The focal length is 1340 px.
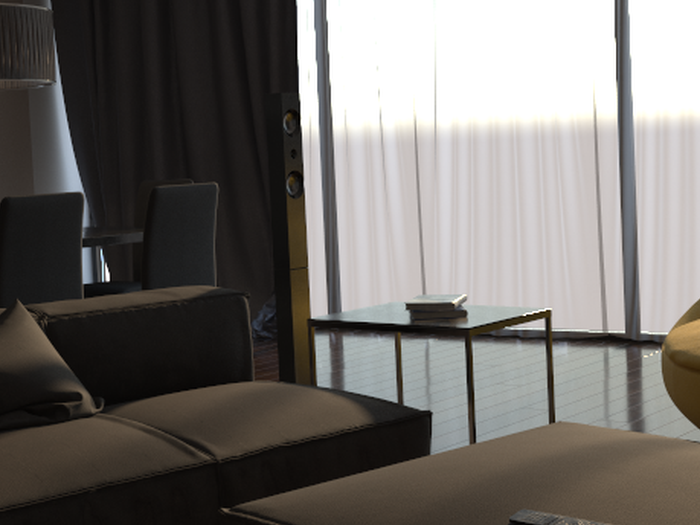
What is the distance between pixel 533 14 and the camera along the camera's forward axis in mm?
7155

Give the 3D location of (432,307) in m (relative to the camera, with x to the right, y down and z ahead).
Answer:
(0.25, 0.13, 4.01)

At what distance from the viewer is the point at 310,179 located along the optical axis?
8.07 metres

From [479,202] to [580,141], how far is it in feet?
2.23

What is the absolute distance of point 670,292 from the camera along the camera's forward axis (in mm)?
6836

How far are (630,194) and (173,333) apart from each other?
363 cm

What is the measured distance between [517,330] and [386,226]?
3.29ft

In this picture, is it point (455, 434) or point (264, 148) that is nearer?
point (455, 434)

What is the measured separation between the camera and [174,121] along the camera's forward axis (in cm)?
837

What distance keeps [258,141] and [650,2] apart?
248 cm

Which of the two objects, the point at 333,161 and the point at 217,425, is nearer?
the point at 217,425

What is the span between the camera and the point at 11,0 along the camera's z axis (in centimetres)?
854

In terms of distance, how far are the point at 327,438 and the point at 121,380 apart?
77cm

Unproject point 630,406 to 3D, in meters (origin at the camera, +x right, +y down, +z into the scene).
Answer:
(1.12, 0.57, 5.35)

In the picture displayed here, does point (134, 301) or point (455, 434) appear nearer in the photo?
point (134, 301)

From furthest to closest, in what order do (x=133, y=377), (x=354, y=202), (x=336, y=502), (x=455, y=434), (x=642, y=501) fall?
(x=354, y=202), (x=455, y=434), (x=133, y=377), (x=336, y=502), (x=642, y=501)

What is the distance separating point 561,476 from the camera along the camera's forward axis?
2.53 meters

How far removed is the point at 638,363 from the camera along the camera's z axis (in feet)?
20.8

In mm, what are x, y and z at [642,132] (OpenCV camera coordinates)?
(1501, -669, 6825)

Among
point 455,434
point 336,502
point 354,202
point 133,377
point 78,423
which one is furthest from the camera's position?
point 354,202

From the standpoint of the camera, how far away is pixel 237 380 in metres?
4.07

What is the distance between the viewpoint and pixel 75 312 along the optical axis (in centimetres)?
377

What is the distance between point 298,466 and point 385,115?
465 centimetres
